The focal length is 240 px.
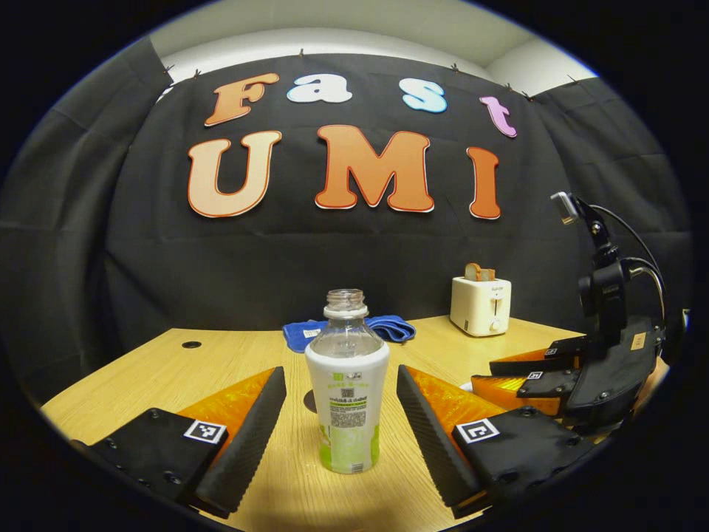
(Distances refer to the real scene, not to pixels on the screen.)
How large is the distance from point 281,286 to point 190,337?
31.8cm

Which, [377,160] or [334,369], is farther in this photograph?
[377,160]

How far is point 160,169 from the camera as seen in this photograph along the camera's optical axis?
1.745 feet

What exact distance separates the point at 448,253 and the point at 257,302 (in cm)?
60.2

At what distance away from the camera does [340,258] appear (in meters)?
0.642

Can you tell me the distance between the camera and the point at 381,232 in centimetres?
65.4

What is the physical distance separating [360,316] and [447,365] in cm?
33.6

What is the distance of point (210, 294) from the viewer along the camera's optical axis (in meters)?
0.582

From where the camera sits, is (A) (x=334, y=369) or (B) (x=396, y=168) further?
(B) (x=396, y=168)

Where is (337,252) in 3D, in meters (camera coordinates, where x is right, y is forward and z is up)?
(-0.047, 0.637, 0.042)

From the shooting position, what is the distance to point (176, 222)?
543 mm

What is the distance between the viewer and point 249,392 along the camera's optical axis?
0.101 meters

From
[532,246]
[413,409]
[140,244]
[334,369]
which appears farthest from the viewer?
[532,246]

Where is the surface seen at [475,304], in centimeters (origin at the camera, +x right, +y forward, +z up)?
(32.2, 56.2, -11.5)

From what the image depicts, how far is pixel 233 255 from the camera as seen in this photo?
1.913ft

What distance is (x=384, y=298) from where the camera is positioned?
698 millimetres

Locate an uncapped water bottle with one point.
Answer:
(347, 391)

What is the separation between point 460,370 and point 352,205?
0.517 m
